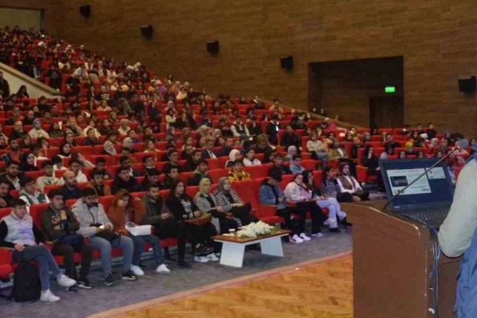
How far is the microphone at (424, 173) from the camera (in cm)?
230.5
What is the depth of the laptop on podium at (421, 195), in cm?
249.2
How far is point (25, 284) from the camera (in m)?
5.082
